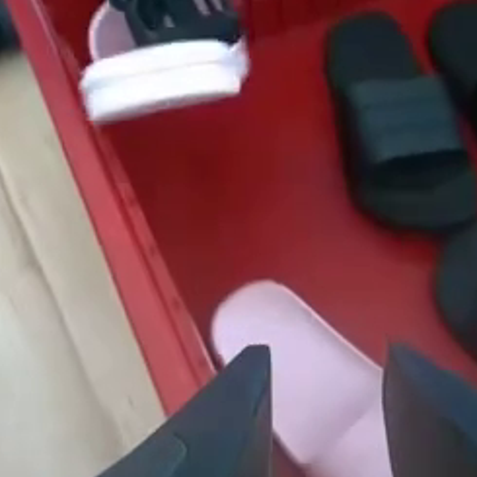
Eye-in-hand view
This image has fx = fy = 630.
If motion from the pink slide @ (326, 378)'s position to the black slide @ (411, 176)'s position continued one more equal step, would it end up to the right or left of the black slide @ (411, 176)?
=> right
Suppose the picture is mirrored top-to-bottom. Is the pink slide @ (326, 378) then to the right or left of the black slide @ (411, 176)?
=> left
